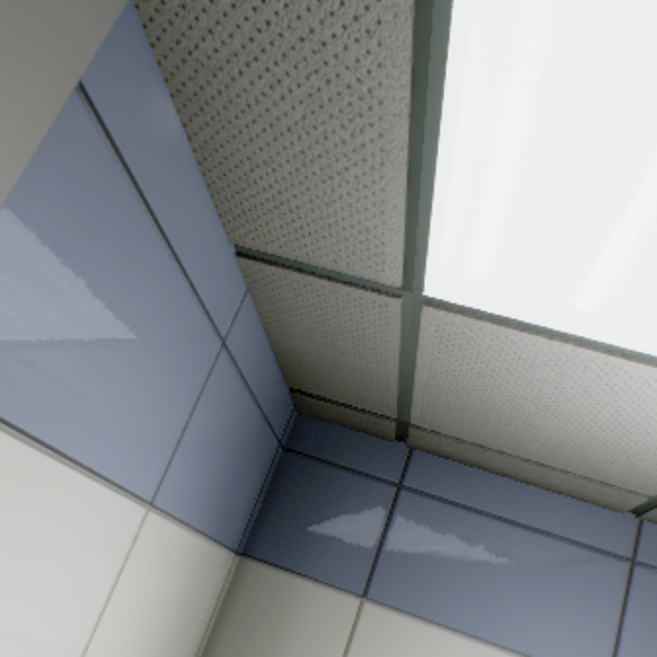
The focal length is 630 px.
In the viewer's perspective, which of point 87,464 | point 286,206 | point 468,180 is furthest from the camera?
point 286,206

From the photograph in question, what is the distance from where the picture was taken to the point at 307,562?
2.55 metres

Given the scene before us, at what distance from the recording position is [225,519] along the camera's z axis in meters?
2.26

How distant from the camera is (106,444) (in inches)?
52.9

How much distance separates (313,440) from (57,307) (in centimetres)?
184

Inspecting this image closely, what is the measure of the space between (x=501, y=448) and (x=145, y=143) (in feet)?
5.59

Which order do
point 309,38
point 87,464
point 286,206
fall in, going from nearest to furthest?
1. point 309,38
2. point 87,464
3. point 286,206

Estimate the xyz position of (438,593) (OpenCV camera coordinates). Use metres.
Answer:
(0.46, 1.10, 2.45)

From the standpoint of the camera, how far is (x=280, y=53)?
1.09m

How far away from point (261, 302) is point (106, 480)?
0.77 meters

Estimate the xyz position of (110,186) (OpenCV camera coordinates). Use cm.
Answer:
(-39, -24, 116)

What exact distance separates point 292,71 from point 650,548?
7.70 feet

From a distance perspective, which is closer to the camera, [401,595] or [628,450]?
[628,450]

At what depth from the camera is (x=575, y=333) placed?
149 centimetres

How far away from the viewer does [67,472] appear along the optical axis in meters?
1.23

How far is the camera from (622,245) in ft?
3.87

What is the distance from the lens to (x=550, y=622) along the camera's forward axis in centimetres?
236

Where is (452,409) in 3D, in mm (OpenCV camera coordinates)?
(438, 297, 2175)

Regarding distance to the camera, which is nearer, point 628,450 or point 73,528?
point 73,528

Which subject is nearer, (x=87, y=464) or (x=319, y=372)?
(x=87, y=464)

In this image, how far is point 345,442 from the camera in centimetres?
279

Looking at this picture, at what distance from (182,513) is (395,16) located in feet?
4.74

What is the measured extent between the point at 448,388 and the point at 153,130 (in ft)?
3.95
